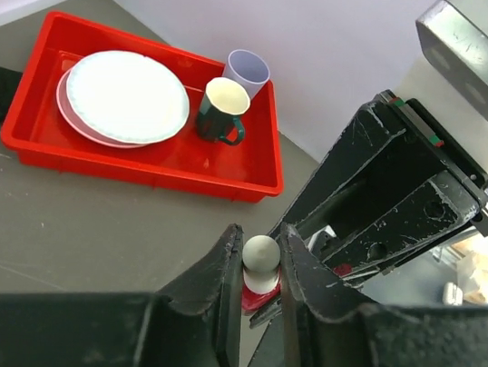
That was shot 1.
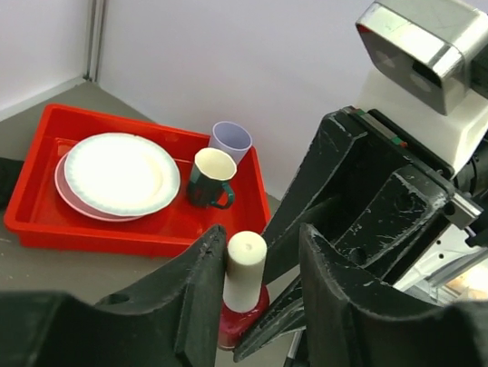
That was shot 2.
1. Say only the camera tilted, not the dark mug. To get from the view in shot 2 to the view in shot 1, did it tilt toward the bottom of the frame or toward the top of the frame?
toward the bottom of the frame
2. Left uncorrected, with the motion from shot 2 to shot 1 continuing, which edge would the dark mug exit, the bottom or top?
top
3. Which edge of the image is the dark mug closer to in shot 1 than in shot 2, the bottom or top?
top
